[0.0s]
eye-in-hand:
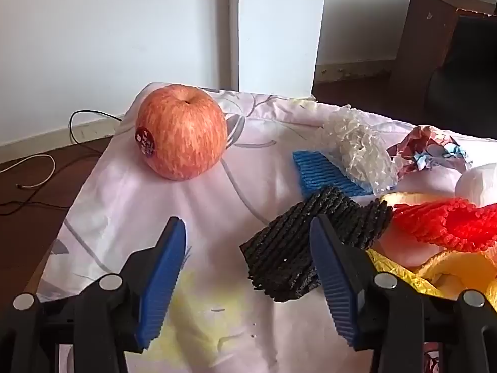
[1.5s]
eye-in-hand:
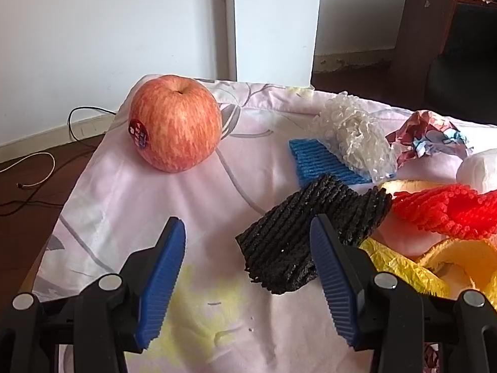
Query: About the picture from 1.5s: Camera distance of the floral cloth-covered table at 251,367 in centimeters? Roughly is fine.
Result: About 15 cm.
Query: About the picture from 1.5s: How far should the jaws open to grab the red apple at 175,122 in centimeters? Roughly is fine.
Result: About 8 cm.
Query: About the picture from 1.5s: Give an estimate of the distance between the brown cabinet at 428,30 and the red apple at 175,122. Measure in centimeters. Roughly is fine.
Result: About 86 cm.
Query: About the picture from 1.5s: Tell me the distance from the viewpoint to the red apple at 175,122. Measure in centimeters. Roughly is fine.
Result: About 23 cm.
